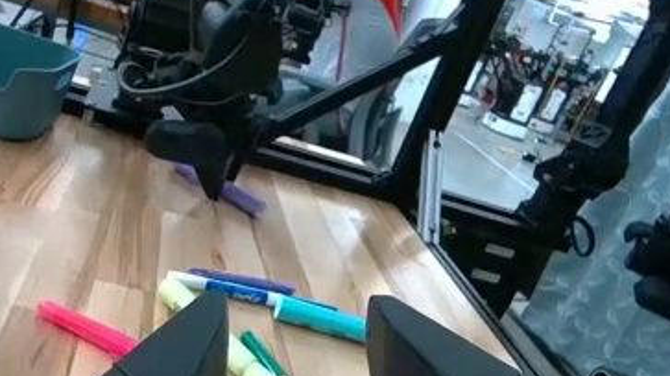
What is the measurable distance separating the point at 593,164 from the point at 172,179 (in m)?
0.568

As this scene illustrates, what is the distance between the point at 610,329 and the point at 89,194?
91.08 inches

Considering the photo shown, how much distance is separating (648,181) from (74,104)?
250.0 cm

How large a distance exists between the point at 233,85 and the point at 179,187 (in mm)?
177

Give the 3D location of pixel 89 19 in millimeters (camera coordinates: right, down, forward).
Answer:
(-668, -460, 1575)

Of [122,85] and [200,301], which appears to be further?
[122,85]

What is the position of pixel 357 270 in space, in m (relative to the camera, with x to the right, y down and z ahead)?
(0.020, 0.081, 0.590)

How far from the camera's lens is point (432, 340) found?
0.087 meters

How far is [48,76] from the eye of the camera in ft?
1.825

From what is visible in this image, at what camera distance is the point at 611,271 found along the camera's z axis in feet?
8.104

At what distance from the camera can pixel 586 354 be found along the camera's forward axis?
2470mm

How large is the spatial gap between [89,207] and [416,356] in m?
0.471

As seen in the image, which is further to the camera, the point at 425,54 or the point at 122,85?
the point at 425,54

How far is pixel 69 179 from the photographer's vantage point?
0.535 meters

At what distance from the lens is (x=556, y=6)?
4.396 meters

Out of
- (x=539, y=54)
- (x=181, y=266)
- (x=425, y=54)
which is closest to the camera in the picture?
(x=181, y=266)

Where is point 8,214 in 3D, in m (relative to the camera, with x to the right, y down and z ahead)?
(-0.255, 0.020, 0.436)

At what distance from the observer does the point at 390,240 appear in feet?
2.281

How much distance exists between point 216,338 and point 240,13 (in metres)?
0.408

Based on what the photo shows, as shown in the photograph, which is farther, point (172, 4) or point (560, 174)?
point (560, 174)

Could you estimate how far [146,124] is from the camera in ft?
2.320

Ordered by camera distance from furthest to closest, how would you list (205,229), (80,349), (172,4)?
(172,4), (205,229), (80,349)

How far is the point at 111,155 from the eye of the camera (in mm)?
624
